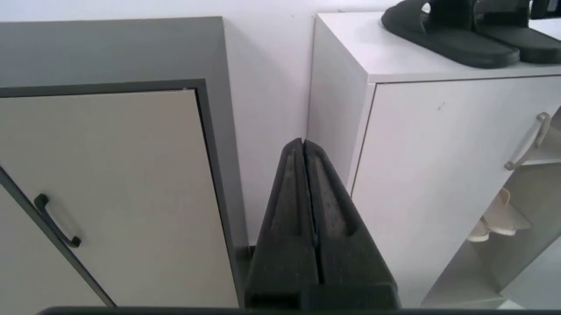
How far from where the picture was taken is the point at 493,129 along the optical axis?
1.028ft

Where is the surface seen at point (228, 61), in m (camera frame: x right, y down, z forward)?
(-0.086, -0.168, 0.481)

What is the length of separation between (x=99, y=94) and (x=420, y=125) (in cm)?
31.1

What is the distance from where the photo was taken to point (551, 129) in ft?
1.641

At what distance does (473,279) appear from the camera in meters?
0.660

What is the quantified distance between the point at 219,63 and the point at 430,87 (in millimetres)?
244

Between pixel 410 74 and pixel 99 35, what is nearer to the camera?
pixel 410 74

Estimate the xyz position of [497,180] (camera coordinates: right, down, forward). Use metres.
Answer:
(0.285, 0.025, 0.370)

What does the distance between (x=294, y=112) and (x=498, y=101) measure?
1.084 ft

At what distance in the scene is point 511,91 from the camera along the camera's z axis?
283 mm

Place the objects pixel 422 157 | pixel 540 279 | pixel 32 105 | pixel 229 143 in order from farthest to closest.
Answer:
pixel 540 279
pixel 229 143
pixel 422 157
pixel 32 105

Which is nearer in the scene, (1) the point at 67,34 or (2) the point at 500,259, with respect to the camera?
(1) the point at 67,34

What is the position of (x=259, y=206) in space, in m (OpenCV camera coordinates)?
(-0.052, 0.113, 0.715)

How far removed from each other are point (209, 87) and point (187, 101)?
0.087 ft

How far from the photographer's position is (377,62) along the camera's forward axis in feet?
0.917

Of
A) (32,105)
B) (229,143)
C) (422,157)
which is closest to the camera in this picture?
(32,105)

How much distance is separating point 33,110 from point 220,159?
0.573 feet

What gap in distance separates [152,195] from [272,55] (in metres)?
0.297

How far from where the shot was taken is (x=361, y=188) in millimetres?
351

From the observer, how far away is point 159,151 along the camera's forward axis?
29.4 centimetres

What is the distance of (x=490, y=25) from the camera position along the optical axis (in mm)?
331

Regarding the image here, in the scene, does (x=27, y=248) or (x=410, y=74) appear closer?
(x=410, y=74)

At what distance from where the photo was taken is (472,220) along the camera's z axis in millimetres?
424
